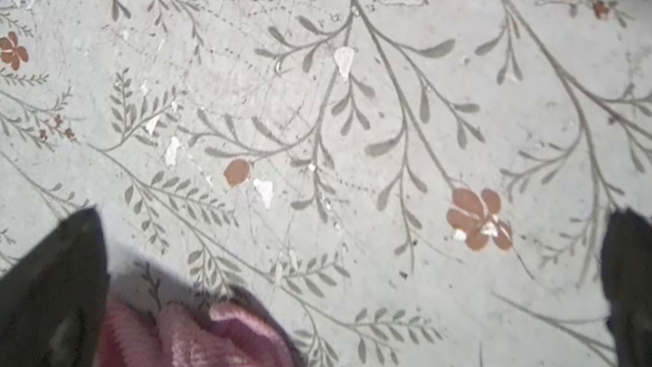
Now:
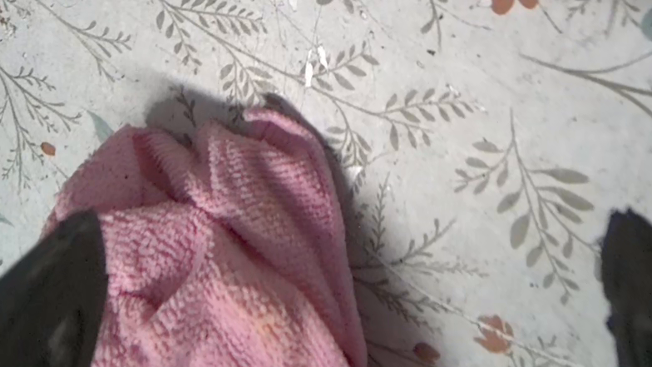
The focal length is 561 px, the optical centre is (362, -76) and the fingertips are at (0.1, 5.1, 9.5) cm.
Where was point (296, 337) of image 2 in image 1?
out of view
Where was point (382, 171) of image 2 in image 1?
out of view
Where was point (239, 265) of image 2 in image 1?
out of view
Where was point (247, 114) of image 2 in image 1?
[214, 309]
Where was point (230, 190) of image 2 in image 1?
out of view
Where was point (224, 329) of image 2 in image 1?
out of view
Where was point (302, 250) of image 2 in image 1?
out of view
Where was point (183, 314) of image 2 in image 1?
out of view
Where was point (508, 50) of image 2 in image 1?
[480, 286]
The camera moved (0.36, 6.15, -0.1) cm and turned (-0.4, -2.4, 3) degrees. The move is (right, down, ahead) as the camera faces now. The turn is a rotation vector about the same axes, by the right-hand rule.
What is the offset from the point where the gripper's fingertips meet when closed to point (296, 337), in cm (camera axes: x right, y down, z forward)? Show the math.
Same point in image 1: out of view, so can't triangulate
Estimated depth ≈ 16.1 cm
Right of the camera ≈ -1.9 cm
Down from the camera ≈ 11.1 cm
From the fingertips = (right, down, depth) − fingertips = (-1.9, 11.1, 16.1) − (0.1, 5.1, 9.5) = (-2.0, 6.0, 6.6) cm
If I closed now, would that point be between the fingertips? no
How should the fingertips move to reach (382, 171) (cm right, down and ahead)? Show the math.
Same point in image 1: out of view, so can't triangulate
Estimated depth ≈ 18.3 cm
Right of the camera ≈ 0.6 cm
Down from the camera ≈ 7.5 cm
From the fingertips = (right, down, depth) − fingertips = (0.6, 7.5, 18.3) − (0.1, 5.1, 9.5) = (0.5, 2.4, 8.8) cm
If I closed now, would that point be between the fingertips? no
